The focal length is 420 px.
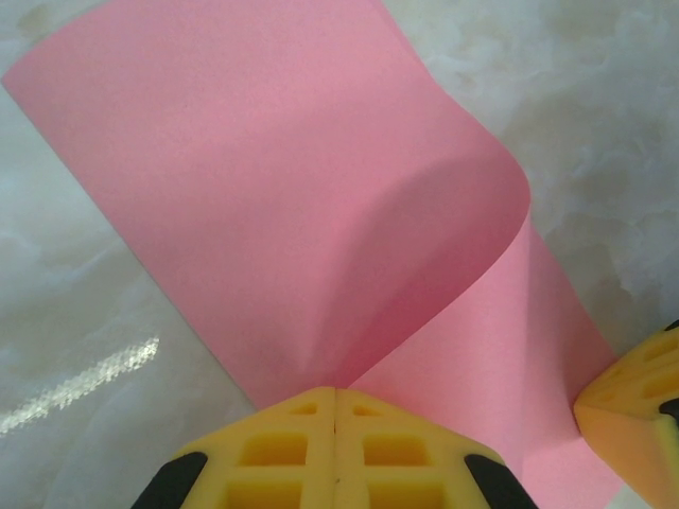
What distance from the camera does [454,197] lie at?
0.397 ft

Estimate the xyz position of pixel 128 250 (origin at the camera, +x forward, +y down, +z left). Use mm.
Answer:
(98, -2, 48)

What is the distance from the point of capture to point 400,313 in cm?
11.4

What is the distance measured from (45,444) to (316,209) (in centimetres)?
8.2

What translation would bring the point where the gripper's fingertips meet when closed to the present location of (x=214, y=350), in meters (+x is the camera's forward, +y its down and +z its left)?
(0.007, -0.012, 0.029)

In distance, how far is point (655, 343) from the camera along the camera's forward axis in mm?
125

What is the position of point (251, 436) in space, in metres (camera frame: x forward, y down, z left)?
(0.070, 0.030, 0.014)

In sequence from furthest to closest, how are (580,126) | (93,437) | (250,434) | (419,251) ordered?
1. (580,126)
2. (419,251)
3. (93,437)
4. (250,434)

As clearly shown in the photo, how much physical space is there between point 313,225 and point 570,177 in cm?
8.8

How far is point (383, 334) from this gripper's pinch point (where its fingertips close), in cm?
2.6

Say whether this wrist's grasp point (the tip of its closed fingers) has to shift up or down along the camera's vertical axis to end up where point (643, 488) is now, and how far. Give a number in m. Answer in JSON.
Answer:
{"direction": "down", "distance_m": 0.020}

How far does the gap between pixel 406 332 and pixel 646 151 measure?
11.1 cm

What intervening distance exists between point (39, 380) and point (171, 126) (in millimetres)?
65

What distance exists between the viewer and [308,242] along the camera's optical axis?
10.8cm

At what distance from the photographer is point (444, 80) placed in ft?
0.408

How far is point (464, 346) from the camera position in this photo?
117 mm

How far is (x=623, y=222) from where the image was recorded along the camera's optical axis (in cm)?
13.9

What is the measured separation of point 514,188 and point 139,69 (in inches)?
4.29

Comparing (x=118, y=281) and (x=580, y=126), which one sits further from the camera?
(x=580, y=126)

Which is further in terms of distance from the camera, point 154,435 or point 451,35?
point 451,35

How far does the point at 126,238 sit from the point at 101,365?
0.097 feet

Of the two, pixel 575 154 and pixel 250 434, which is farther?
pixel 575 154

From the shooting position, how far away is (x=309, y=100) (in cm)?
11.1

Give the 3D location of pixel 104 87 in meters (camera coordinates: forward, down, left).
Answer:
(0.098, -0.041, 0.054)

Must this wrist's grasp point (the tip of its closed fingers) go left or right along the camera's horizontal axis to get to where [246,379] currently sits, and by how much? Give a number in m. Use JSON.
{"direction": "left", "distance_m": 0.022}

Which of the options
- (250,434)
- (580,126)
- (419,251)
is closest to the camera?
(250,434)

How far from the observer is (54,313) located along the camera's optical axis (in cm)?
9.2
